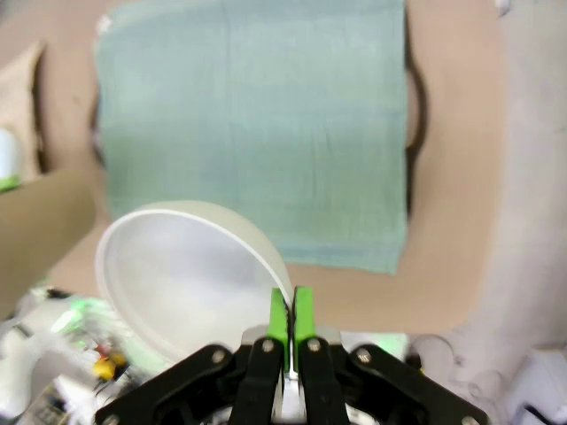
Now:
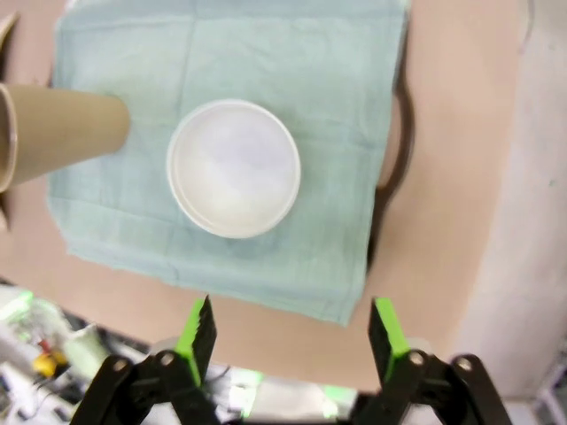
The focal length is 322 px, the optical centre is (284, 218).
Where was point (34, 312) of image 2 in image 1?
[88, 319]
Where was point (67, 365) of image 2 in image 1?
[126, 365]
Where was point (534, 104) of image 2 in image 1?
[530, 57]
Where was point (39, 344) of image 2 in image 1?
[95, 350]
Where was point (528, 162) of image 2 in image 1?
[532, 113]
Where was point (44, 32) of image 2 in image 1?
[76, 53]
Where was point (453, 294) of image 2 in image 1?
[478, 232]
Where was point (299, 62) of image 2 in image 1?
[326, 54]
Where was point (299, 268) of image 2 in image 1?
[349, 225]
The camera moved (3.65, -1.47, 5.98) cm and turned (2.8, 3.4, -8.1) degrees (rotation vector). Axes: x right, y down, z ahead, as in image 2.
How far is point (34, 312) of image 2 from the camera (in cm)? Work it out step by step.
Same point in image 1: (88, 319)
Lens distortion: too large to triangulate
Depth ≈ 66.6 cm
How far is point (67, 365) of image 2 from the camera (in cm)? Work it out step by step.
Same point in image 1: (126, 365)
Lens distortion: too large to triangulate
Depth ≈ 69.1 cm
